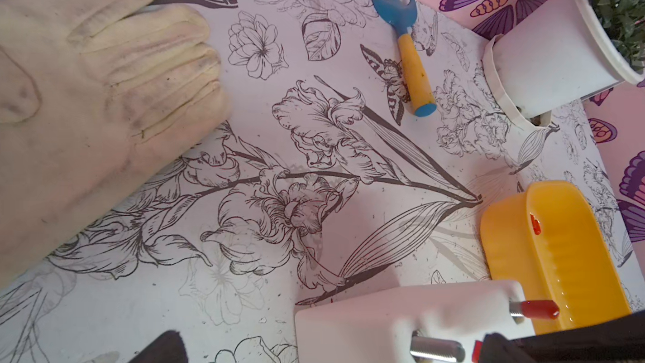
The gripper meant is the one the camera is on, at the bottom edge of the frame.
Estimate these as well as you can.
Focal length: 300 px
What 3D move, in the hand's own frame, puts the fingertips on the glove?
Answer:
6.3 inches to the left, then 1.8 inches up, then 4.8 inches forward
The yellow tray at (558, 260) or the yellow handle — which is the hand nearer to?
Answer:
the yellow handle
